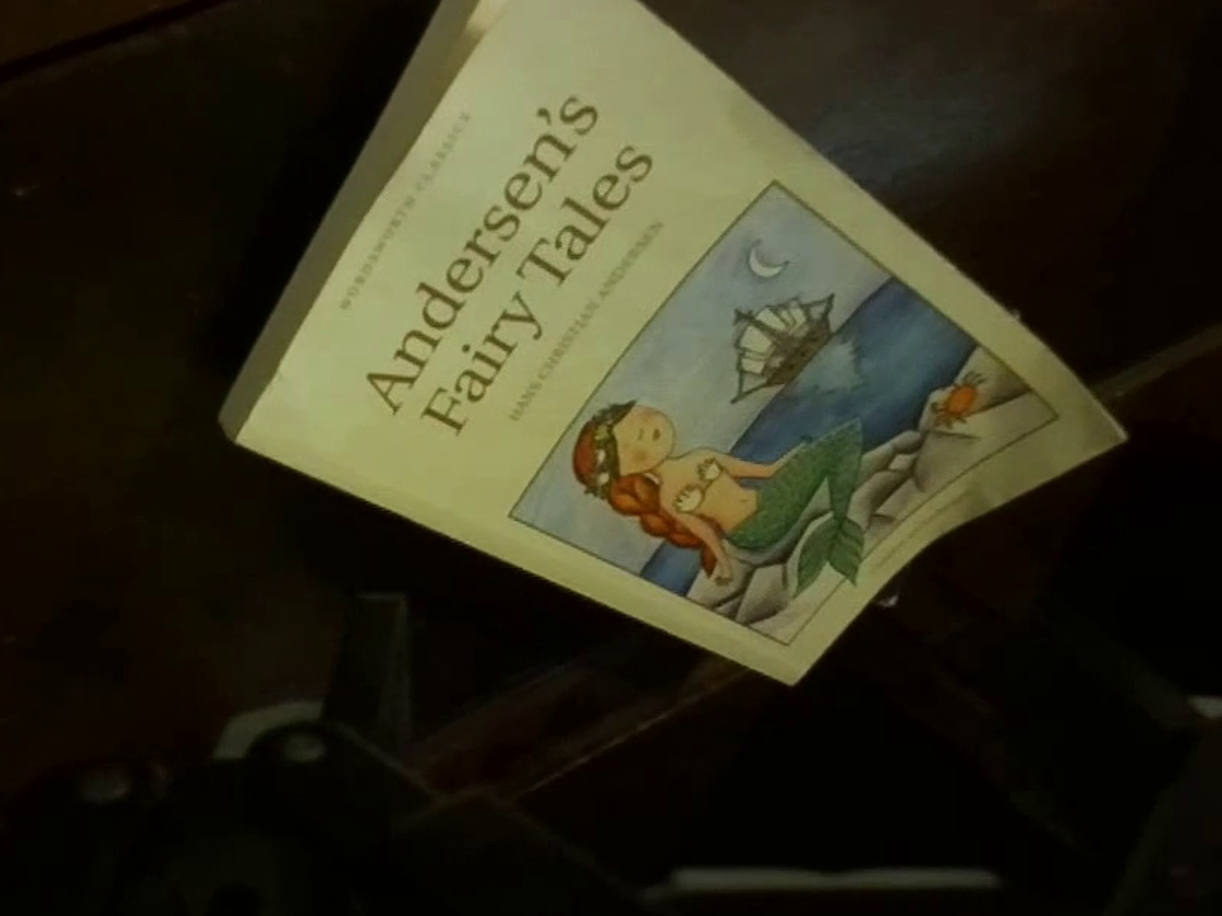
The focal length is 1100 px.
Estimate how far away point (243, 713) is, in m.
0.330
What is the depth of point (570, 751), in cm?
38.4
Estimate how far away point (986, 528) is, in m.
0.430
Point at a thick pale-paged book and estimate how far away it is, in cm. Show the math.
Location: (629, 356)
Edge pixels: (579, 591), (816, 154)
Size in the image = √((816 − 579)² + (591 − 154)²) = 497 px
Actual size ≈ 12.3 cm
Distance from the camera = focal length × actual size / size in the image = 1100 × 12.3 / 497 = 27.2 cm
